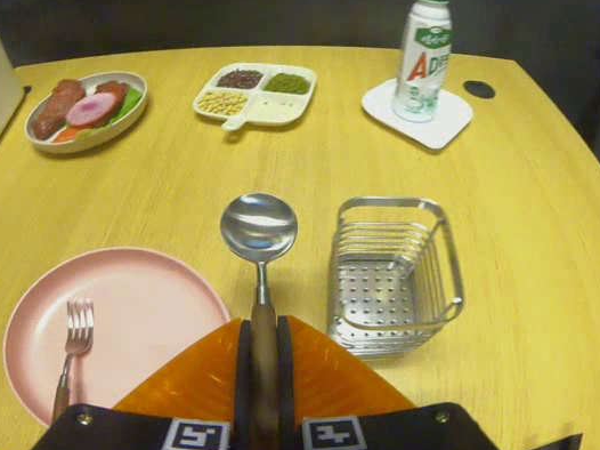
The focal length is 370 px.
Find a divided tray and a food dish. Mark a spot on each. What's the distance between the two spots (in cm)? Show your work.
Divided tray: pixel (256, 94), depth ~ 53.2 cm
Food dish: pixel (86, 112), depth ~ 49.9 cm
Gap across the image ~ 25.1 cm
Depth gap = 53.2 - 49.9 = 3.3 cm
Total distance = sqrt(gap across the image**2 + depth gap**2) = sqrt(25.1**2 + 3.3**2) = 25.3 cm
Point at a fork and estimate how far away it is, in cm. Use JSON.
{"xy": [79, 332], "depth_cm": 26.8}
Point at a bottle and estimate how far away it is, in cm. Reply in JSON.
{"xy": [423, 51], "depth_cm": 39.2}
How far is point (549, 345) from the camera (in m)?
0.22
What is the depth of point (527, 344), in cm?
22.4
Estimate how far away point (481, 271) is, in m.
0.29
